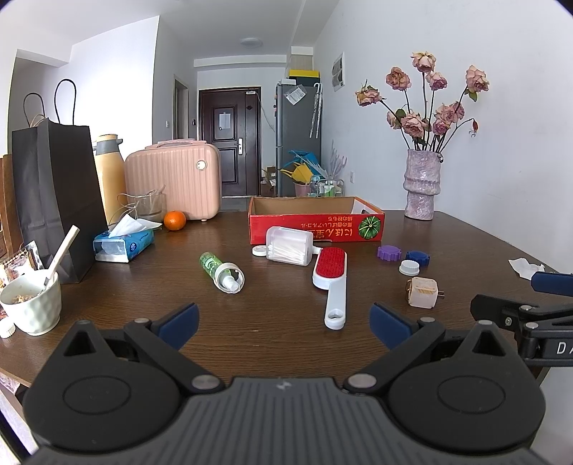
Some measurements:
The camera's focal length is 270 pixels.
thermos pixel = 109,172
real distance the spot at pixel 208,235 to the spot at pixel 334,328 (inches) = 18.0
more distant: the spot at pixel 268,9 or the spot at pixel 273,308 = spot at pixel 268,9
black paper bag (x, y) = 57,193
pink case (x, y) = 175,182
